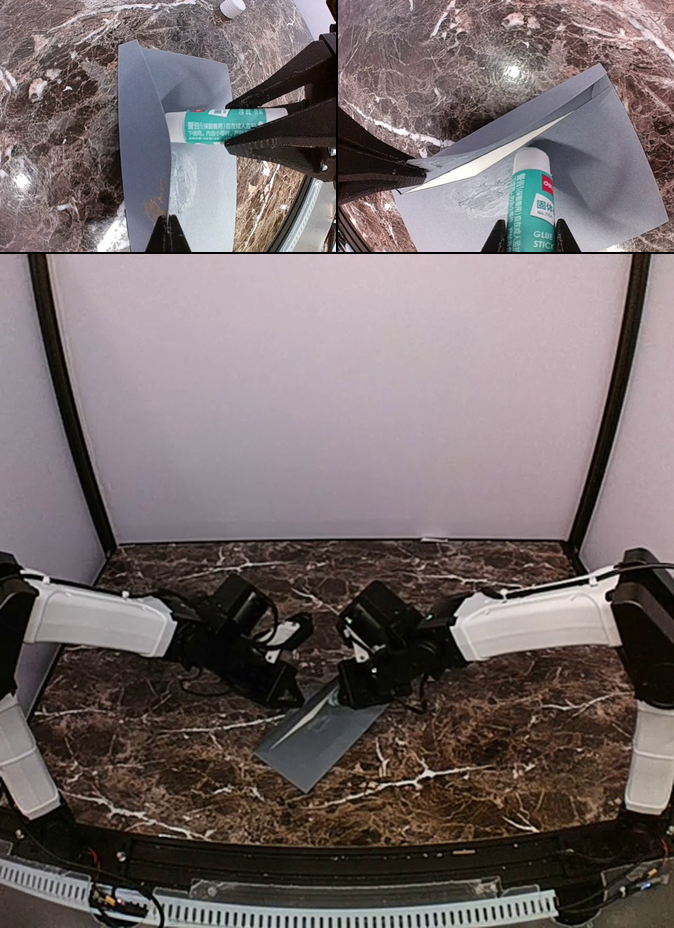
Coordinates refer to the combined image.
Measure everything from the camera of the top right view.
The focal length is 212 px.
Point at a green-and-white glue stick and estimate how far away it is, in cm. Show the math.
Location: (532, 200)
Edge pixels: (508, 207), (554, 207)
Span in the image = 554 - 508 = 46 px
True span ~ 2.1 cm
Distance = focal length * true span / span in the image = 212 * 2.1 / 46 = 9.7 cm
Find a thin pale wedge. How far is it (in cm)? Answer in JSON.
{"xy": [483, 163], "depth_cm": 13.8}
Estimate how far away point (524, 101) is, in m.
0.135
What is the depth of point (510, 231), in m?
0.082
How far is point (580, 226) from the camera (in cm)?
12.3
